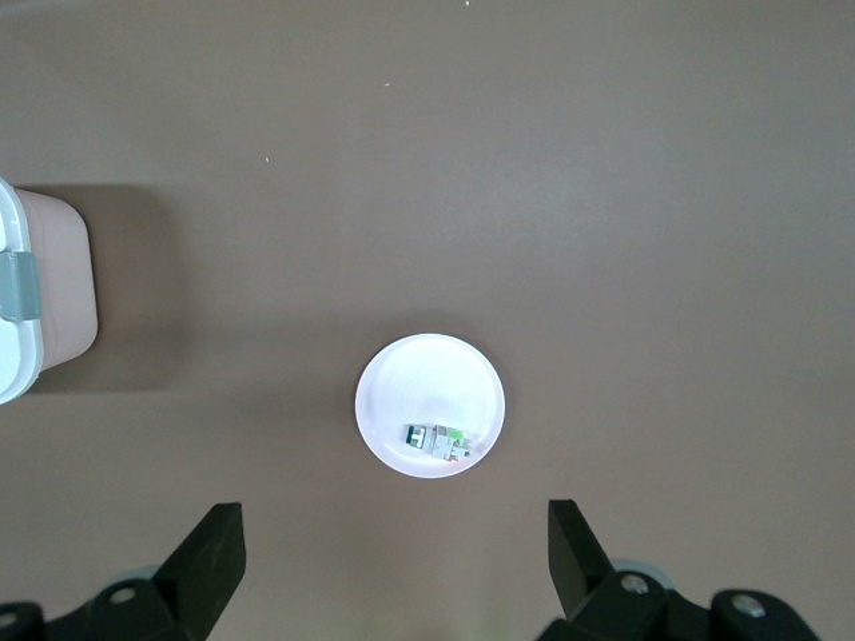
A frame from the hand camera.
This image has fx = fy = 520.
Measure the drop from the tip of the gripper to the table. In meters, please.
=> 0.482 m
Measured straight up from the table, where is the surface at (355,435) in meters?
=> 0.000 m
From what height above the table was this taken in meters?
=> 0.636 m
